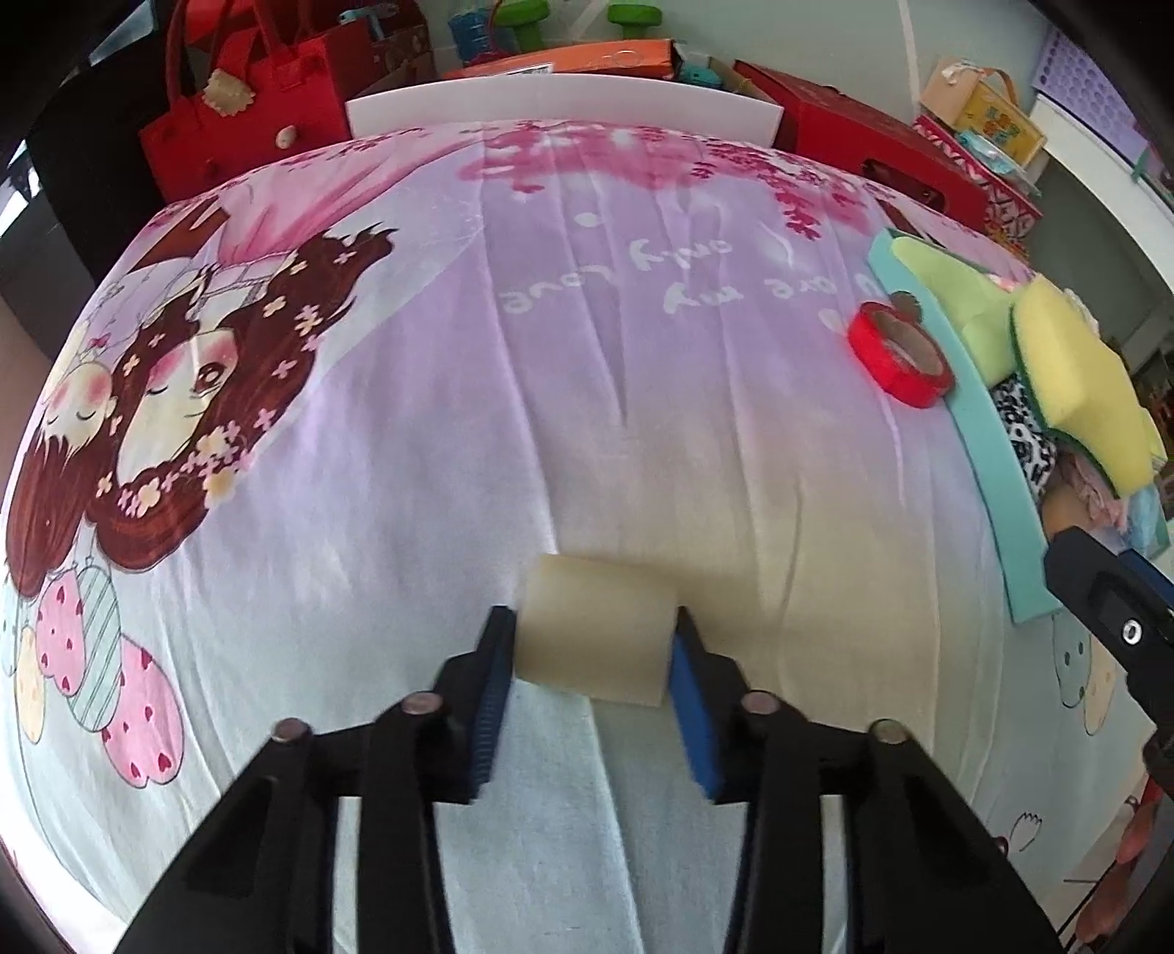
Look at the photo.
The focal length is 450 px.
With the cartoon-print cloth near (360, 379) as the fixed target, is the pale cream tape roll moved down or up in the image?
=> up
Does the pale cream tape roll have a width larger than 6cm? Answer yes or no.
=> No
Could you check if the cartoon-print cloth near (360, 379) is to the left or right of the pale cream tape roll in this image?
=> left
